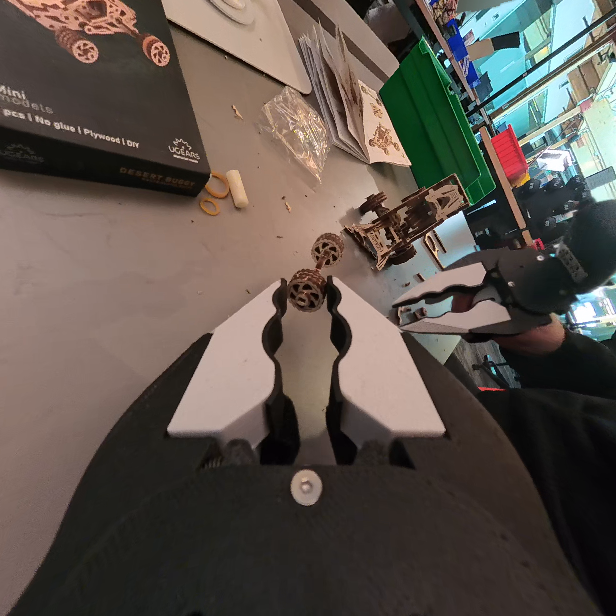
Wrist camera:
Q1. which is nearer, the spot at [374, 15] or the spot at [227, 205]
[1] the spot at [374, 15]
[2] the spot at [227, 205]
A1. [2] the spot at [227, 205]

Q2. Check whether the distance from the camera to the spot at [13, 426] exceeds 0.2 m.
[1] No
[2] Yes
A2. [1] No

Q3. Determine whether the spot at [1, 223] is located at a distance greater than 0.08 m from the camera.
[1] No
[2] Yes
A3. [2] Yes

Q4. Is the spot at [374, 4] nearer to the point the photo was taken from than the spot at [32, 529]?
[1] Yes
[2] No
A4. [2] No

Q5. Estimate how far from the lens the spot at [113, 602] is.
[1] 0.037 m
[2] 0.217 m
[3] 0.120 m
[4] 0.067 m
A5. [1] 0.037 m

